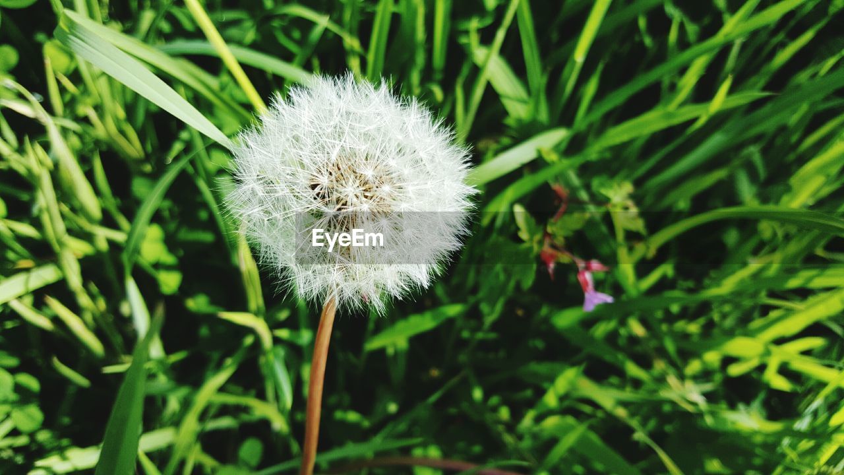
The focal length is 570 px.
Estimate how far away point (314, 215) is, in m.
0.104
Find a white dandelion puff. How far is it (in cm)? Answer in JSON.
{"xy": [351, 189], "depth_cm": 10.2}
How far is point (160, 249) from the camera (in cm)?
14.0
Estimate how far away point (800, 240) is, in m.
0.155
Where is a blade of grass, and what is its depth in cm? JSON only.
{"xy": [132, 74], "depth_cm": 10.6}
